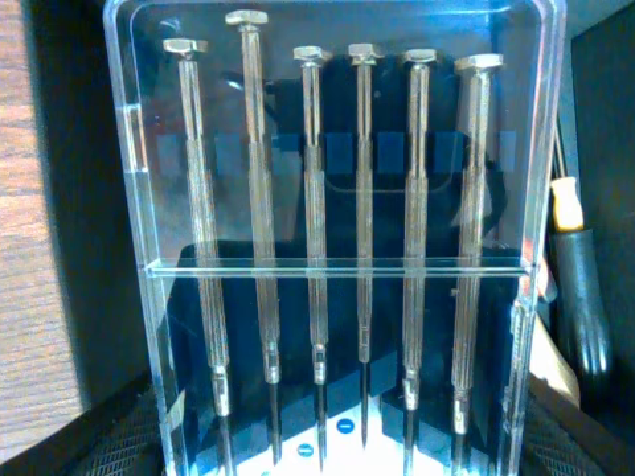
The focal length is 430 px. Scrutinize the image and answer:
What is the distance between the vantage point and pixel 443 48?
72mm

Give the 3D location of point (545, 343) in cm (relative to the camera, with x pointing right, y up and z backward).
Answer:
(9.4, -4.3, -17.0)

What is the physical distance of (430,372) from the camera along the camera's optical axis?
0.087m

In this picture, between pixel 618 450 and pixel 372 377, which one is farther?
pixel 372 377

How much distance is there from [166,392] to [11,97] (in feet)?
0.502

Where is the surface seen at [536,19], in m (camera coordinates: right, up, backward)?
(0.037, 0.037, -0.069)

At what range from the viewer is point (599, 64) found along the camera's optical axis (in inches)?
6.62

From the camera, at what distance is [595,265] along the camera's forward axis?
18.0 cm

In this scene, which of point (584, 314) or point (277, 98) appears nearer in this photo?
point (277, 98)

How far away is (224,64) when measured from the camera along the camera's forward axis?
77mm

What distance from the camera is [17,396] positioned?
18.0 centimetres

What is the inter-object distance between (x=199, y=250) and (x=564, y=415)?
71 millimetres

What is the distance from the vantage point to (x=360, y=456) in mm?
97

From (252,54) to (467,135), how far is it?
41 mm

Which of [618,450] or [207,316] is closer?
[618,450]

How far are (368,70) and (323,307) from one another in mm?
45

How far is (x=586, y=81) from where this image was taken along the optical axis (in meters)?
0.177
